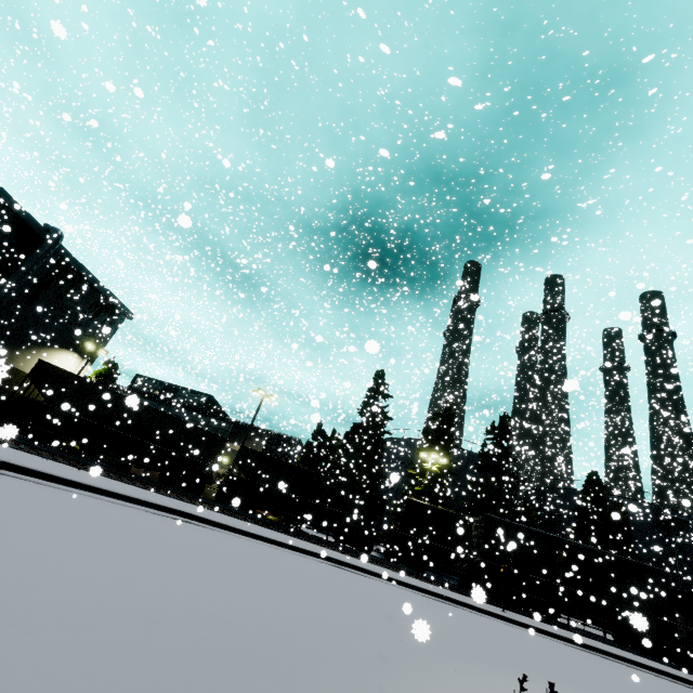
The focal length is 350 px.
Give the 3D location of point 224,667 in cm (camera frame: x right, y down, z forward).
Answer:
(-96, 254, 274)

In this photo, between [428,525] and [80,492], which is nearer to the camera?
[80,492]

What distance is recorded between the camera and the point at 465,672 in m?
5.04

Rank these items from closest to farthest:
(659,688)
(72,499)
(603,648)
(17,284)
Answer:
1. (72,499)
2. (659,688)
3. (603,648)
4. (17,284)

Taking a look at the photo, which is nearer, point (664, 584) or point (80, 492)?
point (80, 492)

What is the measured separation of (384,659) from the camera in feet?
14.1

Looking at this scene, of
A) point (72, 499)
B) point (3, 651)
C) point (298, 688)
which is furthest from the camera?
point (72, 499)

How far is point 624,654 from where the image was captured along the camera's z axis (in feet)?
52.2

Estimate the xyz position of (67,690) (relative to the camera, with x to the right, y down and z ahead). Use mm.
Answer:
(-1519, 1873, 1888)

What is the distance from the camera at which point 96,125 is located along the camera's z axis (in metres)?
5.22

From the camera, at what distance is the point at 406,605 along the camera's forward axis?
6129 millimetres

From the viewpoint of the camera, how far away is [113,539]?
5637mm

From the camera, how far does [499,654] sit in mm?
7500

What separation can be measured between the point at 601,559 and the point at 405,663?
75.7ft

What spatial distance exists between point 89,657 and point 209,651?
1.01m

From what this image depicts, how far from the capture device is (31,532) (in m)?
4.49

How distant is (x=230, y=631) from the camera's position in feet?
11.5

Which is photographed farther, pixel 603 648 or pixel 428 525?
pixel 428 525

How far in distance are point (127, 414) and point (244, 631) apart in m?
22.6

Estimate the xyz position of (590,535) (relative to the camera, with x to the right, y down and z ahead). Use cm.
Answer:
(2403, 1859, 3409)

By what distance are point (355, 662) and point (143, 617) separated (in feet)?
7.77

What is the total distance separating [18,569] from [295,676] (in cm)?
273

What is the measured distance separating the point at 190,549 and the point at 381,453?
121 feet
